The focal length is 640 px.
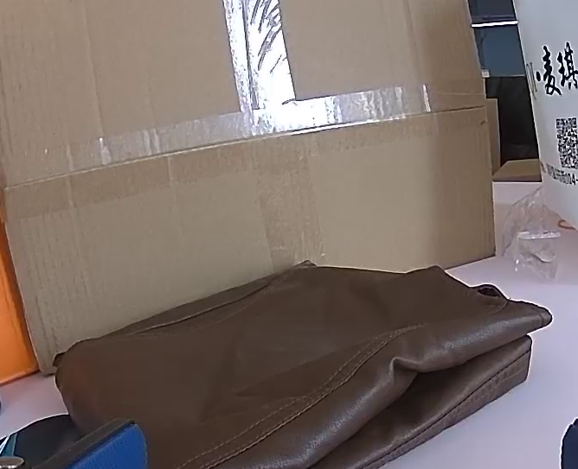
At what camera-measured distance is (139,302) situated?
46.5 centimetres

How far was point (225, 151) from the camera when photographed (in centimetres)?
47.5

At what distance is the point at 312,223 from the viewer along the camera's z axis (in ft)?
1.677

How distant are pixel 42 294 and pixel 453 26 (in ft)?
1.329

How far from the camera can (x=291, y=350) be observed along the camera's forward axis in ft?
1.136

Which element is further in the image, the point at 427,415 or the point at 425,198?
the point at 425,198

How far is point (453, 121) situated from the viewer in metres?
0.547

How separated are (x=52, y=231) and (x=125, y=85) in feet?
0.373

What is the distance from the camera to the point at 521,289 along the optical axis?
46.8 centimetres

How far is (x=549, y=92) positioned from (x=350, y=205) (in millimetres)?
204

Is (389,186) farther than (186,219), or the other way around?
(389,186)

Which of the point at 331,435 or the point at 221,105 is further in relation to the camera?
the point at 221,105

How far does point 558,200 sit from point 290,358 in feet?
1.139

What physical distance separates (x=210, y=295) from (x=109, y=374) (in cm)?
15.6

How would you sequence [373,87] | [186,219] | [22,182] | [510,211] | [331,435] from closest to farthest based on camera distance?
[331,435]
[22,182]
[186,219]
[373,87]
[510,211]

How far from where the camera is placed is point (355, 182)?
52.0 cm

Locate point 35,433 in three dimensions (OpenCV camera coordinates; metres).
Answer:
(-0.155, 0.117, 0.355)

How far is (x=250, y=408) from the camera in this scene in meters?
0.268

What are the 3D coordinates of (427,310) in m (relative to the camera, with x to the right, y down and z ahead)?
(0.075, 0.041, 0.341)

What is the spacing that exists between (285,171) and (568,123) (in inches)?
9.38

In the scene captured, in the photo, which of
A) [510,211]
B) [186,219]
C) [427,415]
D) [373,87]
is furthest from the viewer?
[510,211]

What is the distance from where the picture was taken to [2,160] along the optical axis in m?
0.415

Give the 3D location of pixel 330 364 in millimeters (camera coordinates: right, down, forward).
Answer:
(18, 57, 282)
